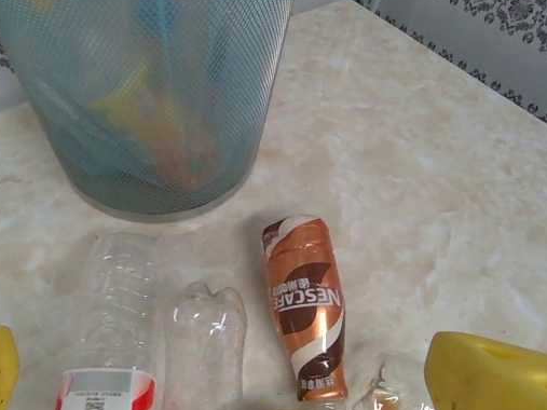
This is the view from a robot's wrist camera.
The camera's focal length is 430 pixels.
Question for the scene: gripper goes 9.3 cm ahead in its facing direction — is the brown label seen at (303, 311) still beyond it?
Yes
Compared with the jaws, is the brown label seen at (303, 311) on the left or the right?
Right
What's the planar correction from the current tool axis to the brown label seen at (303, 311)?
Right by 6.0 cm, down by 13.8 cm
